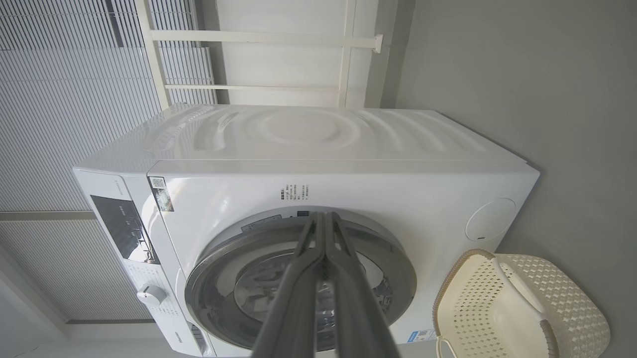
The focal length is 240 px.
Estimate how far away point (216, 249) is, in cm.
40.2
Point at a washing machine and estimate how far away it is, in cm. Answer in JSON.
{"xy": [206, 187], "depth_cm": 39.7}
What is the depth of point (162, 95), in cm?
110.6
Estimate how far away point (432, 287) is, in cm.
56.8
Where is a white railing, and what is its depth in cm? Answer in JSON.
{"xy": [346, 41], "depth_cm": 112.8}
